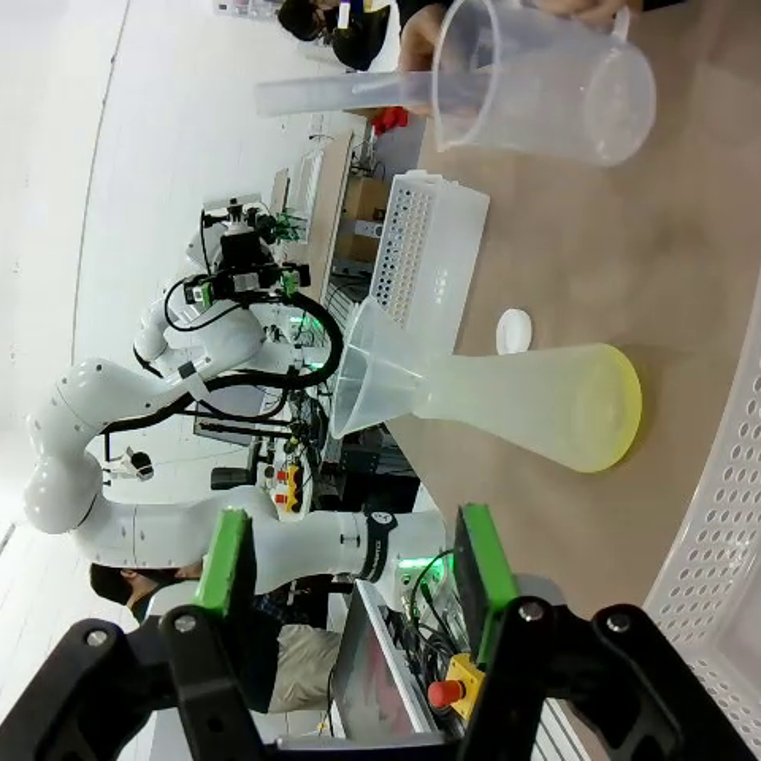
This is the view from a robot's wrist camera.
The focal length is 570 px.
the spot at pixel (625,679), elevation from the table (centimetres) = 24.2
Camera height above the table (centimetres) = 31.8
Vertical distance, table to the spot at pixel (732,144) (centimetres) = 0.0
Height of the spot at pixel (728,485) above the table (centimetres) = 6.0
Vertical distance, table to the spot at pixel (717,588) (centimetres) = 3.1
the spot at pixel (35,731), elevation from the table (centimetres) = 34.0
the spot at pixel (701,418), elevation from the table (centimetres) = 0.0
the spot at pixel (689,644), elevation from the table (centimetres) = 2.9
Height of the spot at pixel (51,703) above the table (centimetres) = 33.9
